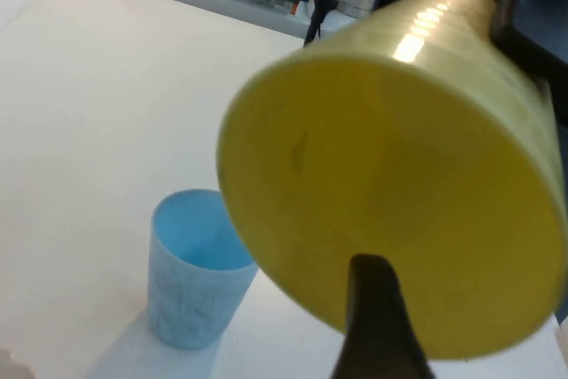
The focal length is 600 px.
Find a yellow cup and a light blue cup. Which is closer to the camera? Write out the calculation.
Yellow cup: at (412, 166), depth ≈ 15.7 cm
Light blue cup: at (203, 270), depth ≈ 39.2 cm
Comparison: 15.7 < 39.2
Closer: yellow cup
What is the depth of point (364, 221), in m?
0.16
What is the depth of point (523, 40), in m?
0.17
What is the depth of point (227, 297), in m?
0.41
